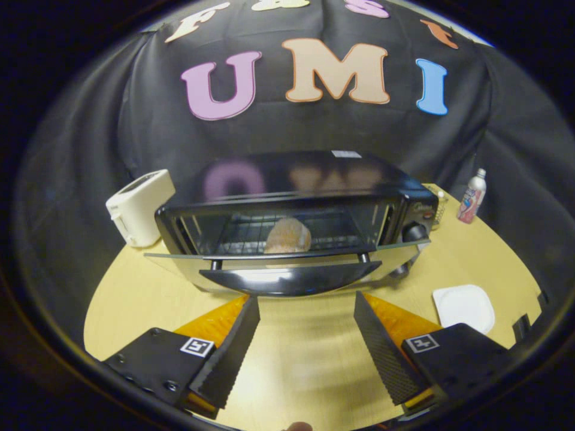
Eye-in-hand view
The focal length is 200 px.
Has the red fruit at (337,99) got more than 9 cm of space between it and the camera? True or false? I can't spot any red fruit.
Estimate the true distance between the point at (397,293) and the white square plate at (465,306). ~14.7 cm
Find a black toaster oven. Give the pixel, then the depth in cm. (305,180), 21.9 cm
Locate the table with one point. (305,358)
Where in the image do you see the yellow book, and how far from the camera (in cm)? I can't answer that: there isn't a yellow book in the photo.
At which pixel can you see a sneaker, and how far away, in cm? I can't tell, because I don't see any sneaker.
what depth is the small bottle at (472,197) at ~39.0 cm
